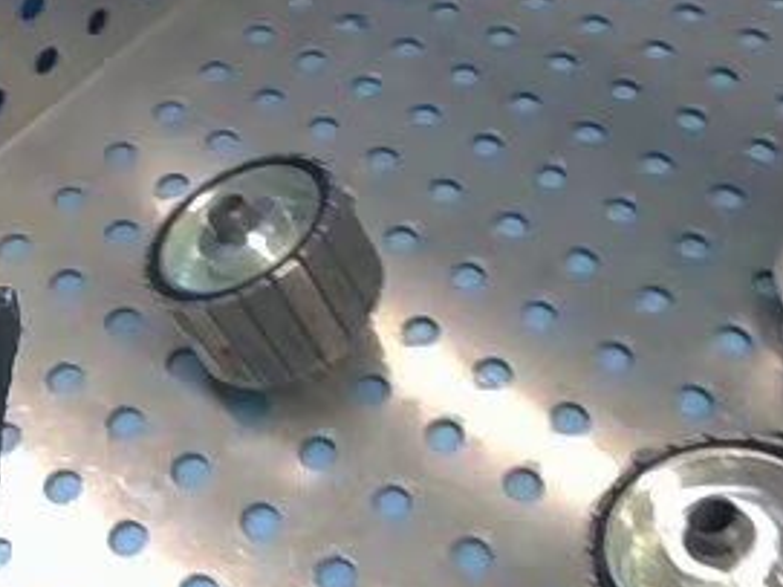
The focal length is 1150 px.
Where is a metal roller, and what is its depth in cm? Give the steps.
Pixel: (267, 270)
Edge pixels: (186, 332), (354, 214)
Size in pixels = sqrt((354 - 186)**2 + (332 - 214)**2) = 205 px
Real size ~ 3.6 cm
Distance from the camera = focal length * real size / size in pixels = 1150 * 3.6 / 205 = 20.2 cm
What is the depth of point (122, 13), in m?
0.273
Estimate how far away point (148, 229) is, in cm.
24.3
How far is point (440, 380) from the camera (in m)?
0.216
